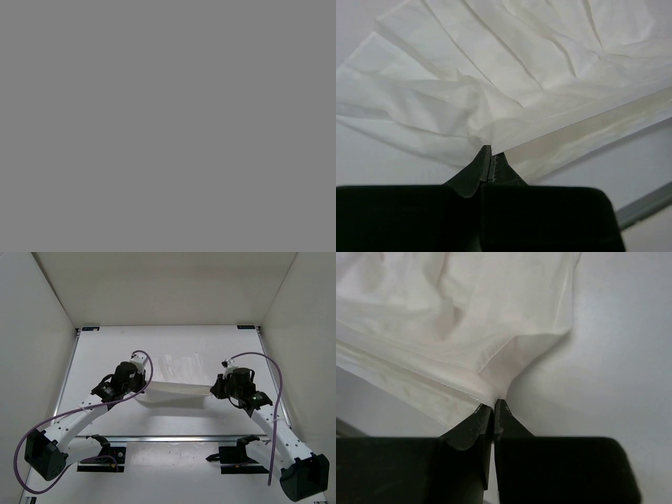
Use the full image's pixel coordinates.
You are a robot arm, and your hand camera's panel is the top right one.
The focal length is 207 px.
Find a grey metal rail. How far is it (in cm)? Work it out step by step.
Location: (645, 207)
Edge pixels: (642, 197), (651, 215)
Apparent span = √((651 - 642)² + (215 - 197)²) = 20 px
True span ≈ 3.3 cm
Distance = focal length × true span / apparent span = 207 × 3.3 / 20 = 34.2 cm
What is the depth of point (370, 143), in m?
0.292
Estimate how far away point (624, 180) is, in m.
0.333
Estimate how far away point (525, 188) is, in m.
0.034
